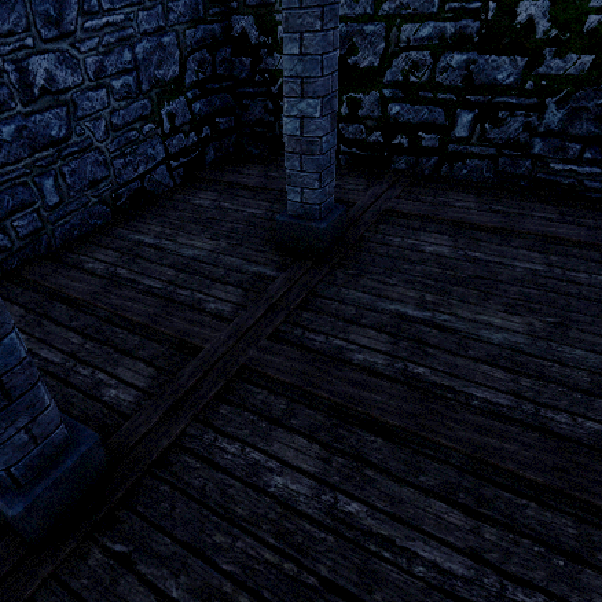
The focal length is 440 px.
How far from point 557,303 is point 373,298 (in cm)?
145

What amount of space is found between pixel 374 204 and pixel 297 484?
3.84 meters

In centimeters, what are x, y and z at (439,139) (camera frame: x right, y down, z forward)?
(172, -205, 596)

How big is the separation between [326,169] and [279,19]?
3.25 metres

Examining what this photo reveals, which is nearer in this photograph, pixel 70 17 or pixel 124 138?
pixel 70 17

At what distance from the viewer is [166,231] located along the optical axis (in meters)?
5.06

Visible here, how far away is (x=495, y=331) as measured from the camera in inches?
139

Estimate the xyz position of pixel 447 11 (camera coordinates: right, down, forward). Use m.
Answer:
(1.58, -3.19, 5.24)

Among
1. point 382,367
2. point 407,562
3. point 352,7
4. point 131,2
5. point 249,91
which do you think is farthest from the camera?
point 249,91

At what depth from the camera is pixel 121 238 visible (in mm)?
4968

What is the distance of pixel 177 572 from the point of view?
6.68 feet

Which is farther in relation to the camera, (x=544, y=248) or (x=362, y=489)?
(x=544, y=248)

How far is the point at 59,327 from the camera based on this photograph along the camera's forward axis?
141 inches

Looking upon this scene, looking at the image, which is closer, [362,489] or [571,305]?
[362,489]

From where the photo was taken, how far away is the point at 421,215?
5211 mm

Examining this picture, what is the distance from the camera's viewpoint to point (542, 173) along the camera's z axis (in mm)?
5577

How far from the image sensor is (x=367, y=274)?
13.9 feet

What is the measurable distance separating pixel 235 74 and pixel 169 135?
58.4 inches

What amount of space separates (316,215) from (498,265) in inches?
68.5

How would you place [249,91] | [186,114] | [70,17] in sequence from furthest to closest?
[249,91] → [186,114] → [70,17]

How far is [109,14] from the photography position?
473 cm

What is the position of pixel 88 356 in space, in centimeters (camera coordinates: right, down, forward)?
(-168, 44, 329)

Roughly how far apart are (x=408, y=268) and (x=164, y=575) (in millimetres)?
3264
